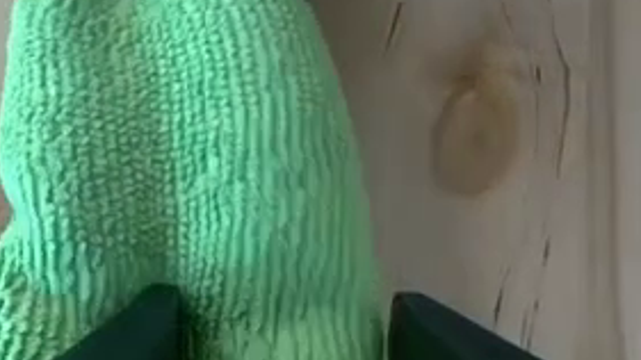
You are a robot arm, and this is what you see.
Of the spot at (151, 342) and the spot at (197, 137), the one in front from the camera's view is the spot at (151, 342).
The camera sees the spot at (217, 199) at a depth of 11.1 cm.
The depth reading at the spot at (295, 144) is 11.3 cm.
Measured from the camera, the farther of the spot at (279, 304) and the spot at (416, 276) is the spot at (416, 276).
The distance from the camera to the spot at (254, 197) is 11.0 cm.
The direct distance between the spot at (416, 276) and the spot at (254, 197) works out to 3.3 cm.
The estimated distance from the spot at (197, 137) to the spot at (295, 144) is 1.6 cm.
